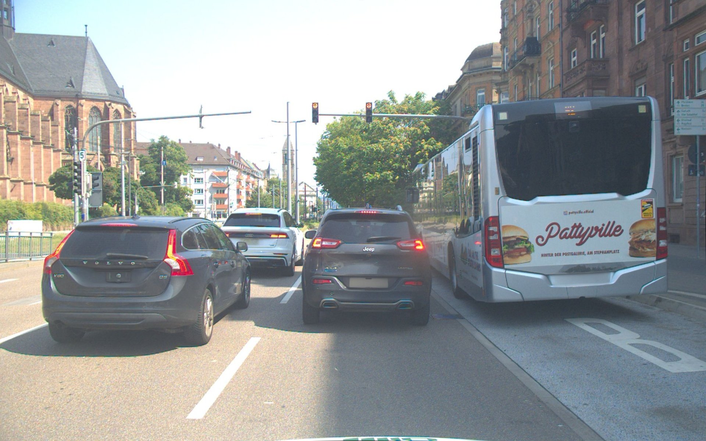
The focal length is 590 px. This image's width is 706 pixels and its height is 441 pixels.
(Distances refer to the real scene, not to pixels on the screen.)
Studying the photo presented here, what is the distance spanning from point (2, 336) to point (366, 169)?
5973 centimetres

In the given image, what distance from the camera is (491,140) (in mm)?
8036

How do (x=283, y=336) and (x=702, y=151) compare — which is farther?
(x=702, y=151)

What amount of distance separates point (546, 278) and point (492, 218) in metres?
1.07

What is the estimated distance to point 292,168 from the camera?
5646 cm

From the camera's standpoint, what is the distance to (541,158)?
317 inches

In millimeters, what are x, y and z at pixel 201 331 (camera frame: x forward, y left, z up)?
(6873, 1819, -1264)

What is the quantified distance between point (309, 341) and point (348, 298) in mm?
748

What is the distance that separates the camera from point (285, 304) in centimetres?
1033

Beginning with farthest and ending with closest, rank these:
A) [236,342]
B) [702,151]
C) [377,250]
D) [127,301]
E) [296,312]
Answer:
[702,151], [296,312], [377,250], [236,342], [127,301]

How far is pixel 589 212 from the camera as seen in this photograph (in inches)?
318

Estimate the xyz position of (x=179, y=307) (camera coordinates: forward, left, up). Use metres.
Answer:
(6.43, 1.94, -0.93)

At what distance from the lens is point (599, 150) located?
26.4ft

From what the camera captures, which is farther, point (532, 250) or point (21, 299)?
point (21, 299)

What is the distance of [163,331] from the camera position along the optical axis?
6901 mm

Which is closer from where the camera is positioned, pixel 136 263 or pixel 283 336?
pixel 136 263

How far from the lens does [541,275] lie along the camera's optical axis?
8101mm

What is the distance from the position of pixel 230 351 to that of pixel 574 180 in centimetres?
493

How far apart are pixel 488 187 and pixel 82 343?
5432 millimetres

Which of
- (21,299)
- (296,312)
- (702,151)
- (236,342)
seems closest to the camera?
(236,342)

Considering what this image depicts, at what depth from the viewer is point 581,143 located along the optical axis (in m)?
8.05

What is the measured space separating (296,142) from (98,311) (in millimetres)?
50813

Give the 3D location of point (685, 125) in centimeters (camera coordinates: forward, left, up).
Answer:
(1761, -970, 257)
